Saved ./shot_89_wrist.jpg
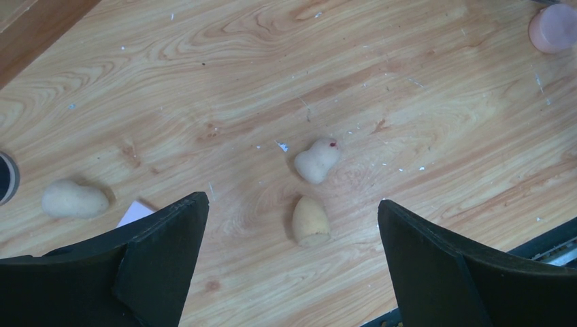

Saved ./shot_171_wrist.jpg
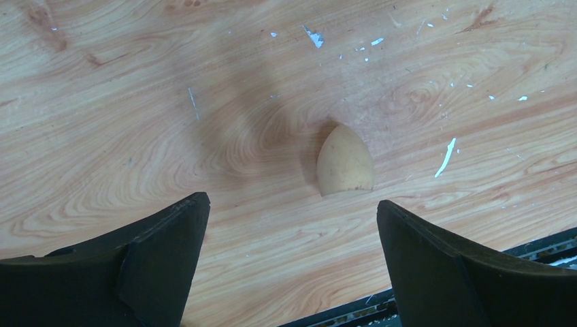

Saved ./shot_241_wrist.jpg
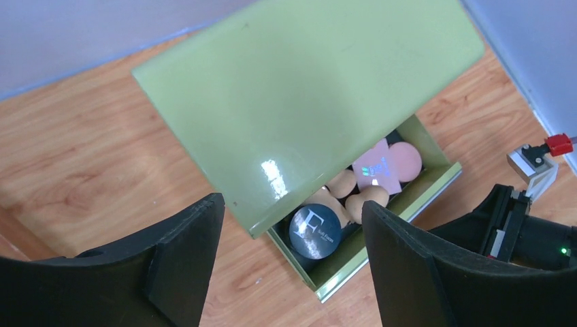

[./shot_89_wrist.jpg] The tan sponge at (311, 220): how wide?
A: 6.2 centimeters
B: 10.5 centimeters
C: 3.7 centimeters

C

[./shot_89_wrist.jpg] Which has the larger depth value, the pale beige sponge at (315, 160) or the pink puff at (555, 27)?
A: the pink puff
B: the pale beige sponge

A

